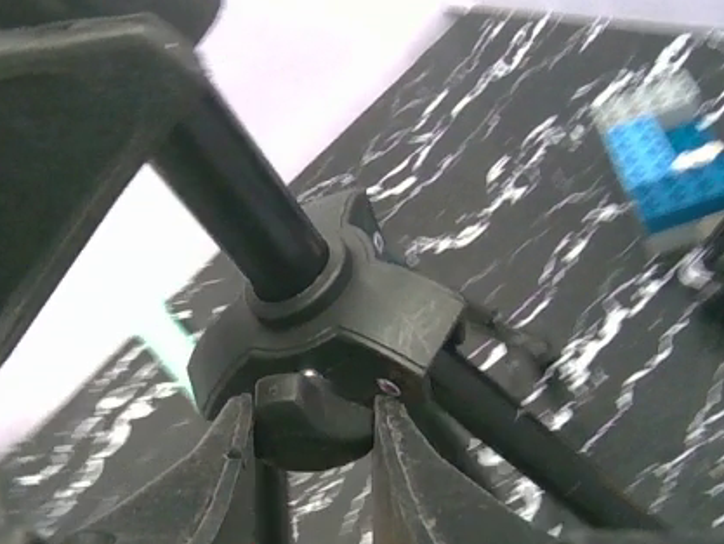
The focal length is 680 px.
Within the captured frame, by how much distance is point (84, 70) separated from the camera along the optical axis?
9.9 centimetres

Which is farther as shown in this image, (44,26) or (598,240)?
(598,240)

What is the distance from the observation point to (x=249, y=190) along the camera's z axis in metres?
0.128

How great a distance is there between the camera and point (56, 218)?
0.113 meters

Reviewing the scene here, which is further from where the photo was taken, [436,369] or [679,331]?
[679,331]

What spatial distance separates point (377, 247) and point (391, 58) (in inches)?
27.74

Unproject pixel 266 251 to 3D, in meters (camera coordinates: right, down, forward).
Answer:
(-0.019, -0.004, 0.135)

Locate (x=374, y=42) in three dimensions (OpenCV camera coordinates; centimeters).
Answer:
(1.3, -26.3, 80.9)

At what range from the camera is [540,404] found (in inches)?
17.04

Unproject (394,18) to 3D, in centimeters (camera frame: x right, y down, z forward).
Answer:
(3.7, -29.2, 81.4)

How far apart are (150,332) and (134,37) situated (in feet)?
2.011

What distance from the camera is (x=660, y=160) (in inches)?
18.45

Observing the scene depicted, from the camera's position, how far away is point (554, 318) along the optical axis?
0.471 meters

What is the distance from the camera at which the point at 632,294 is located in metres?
0.457

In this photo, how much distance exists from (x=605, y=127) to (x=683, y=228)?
0.107 metres

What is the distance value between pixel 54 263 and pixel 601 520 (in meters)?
0.132

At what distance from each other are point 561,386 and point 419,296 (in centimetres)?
32.5

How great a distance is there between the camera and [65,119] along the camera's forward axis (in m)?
0.103

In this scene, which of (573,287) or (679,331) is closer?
(679,331)

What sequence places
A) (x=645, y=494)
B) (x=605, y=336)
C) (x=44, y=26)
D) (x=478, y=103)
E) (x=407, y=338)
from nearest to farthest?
(x=44, y=26), (x=407, y=338), (x=645, y=494), (x=605, y=336), (x=478, y=103)

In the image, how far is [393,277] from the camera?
0.469 ft

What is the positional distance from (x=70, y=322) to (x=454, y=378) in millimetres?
640

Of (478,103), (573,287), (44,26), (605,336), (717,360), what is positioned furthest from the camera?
(478,103)
